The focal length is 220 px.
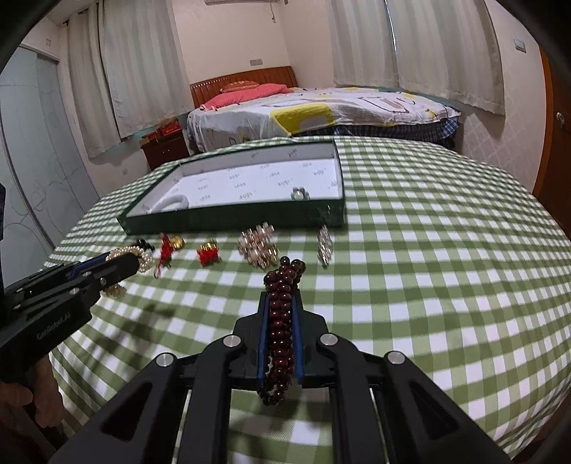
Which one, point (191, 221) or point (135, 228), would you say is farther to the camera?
point (135, 228)

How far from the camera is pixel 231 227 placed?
247 mm

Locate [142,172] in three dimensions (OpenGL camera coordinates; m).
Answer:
(-1.635, 0.863, -2.160)

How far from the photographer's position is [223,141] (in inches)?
42.40

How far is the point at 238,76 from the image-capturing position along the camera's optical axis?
205.0cm

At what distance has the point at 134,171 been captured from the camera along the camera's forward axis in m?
2.091

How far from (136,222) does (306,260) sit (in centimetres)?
24.8

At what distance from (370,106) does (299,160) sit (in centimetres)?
67.4

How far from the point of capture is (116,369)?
0.128 m

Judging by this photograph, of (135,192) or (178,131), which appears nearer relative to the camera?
(135,192)

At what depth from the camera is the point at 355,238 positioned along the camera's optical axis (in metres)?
0.205

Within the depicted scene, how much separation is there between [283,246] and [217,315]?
92 millimetres

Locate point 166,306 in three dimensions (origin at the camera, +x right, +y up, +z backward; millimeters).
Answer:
(-104, -57, -179)

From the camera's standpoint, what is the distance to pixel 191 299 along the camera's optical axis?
0.182 metres

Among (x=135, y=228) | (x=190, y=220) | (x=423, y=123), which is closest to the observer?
(x=190, y=220)

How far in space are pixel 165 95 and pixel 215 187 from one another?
236.5 centimetres

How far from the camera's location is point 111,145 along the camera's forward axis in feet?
5.554
